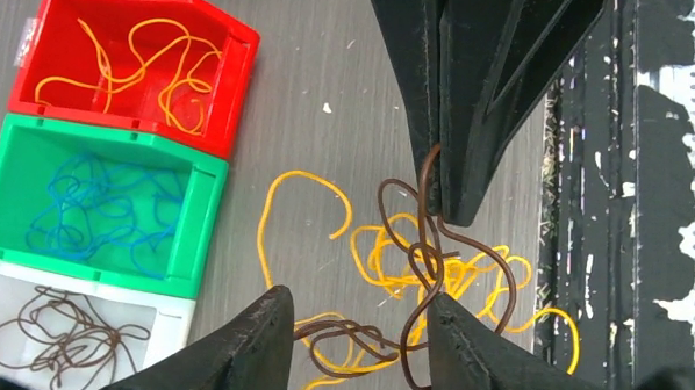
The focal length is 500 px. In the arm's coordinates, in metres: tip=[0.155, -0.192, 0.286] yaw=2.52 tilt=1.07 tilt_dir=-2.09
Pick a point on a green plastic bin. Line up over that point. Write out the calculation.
Green plastic bin: at (42, 142)
Going straight down, the gripper lands at: (422, 321)
Gap right in the picture ~ -0.327 m
Gap up in the picture ~ 0.154 m
Picture right, in the arm's axes = (cos(yaw), sin(yaw)) = (cos(2.52), sin(2.52)) = (-0.813, 0.582)
Picture up, in the arm's axes = (-sin(yaw), cos(yaw)) = (-0.582, -0.813)
Move = gap right * picture right + gap up * picture up = -0.327 * (-0.813, 0.582) + 0.154 * (-0.582, -0.813) = (0.176, -0.316) m
New position = tip + move = (0.155, -0.192) + (0.176, -0.316) = (0.331, -0.508) m
Distance to move = sqrt(0.176**2 + (-0.316)**2) = 0.362 m
Lined up already (within 0.02 m)? 0.362 >= 0.02, so no
